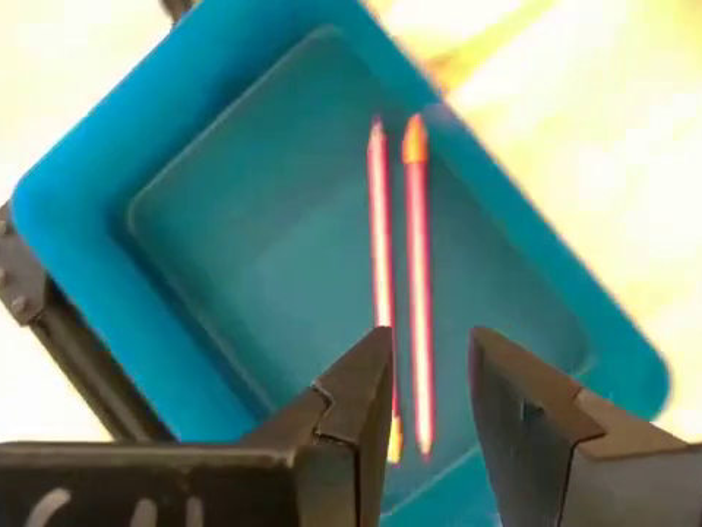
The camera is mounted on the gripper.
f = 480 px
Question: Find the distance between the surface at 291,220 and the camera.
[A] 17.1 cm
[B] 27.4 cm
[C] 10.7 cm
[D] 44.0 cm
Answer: B

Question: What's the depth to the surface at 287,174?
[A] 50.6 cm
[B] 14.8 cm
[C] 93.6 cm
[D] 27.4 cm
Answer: D

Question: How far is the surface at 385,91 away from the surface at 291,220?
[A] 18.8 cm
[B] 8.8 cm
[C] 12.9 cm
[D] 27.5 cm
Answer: B

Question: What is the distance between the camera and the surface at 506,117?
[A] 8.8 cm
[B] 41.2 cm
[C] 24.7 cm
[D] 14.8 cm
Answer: C

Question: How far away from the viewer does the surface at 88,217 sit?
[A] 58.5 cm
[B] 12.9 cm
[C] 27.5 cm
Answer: C

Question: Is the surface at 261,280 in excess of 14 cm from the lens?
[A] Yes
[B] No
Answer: A

